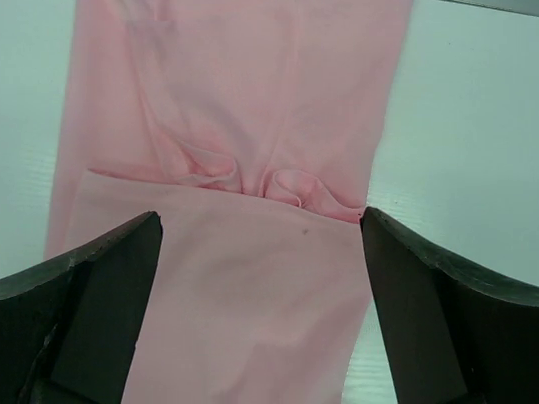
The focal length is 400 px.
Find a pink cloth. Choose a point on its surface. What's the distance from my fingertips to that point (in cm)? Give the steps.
Where the fingertips would meet: at (261, 218), depth: about 14.9 cm
Pink cloth: at (231, 76), depth: about 29.8 cm
Ahead = object depth - fingertip depth = 29.8 - 14.9 = 14.9 cm
Right of the fingertips: about -2.8 cm
Down from the fingertips: about -8.7 cm
Total distance = sqrt(ahead^2 + right^2 + down^2) = sqrt(14.9^2 + (-2.8)^2 + (-8.7)^2) = 17.5 cm
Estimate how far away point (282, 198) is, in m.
0.290
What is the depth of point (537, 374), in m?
0.055
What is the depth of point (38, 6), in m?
0.299
